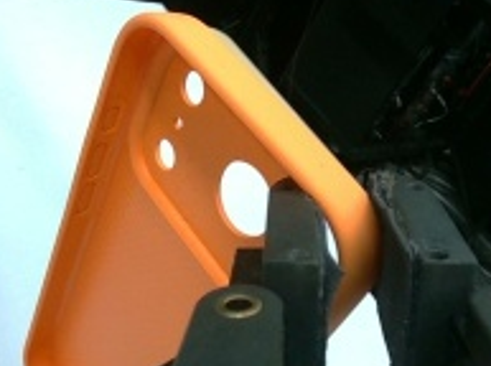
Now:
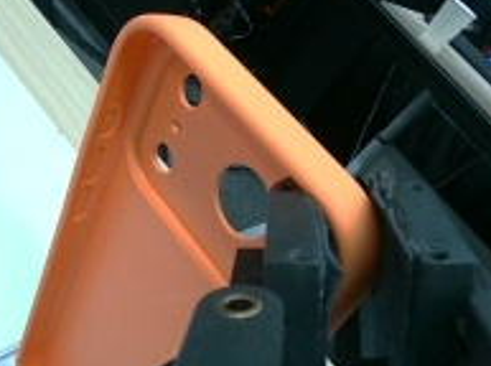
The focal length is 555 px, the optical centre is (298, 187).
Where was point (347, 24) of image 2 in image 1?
out of view
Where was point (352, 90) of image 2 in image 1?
out of view
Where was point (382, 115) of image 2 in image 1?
out of view
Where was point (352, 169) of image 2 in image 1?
out of view
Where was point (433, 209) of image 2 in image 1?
on the gripper
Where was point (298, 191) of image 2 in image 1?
on the gripper
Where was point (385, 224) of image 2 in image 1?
on the gripper
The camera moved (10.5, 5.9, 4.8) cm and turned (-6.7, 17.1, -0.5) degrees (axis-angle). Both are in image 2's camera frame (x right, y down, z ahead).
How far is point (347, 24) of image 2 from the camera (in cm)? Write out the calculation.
In image 1: out of view, so can't triangulate
Depth by eye ≈ 167.8 cm
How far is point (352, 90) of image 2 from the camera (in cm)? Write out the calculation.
In image 1: out of view, so can't triangulate
Depth by eye ≈ 183.9 cm
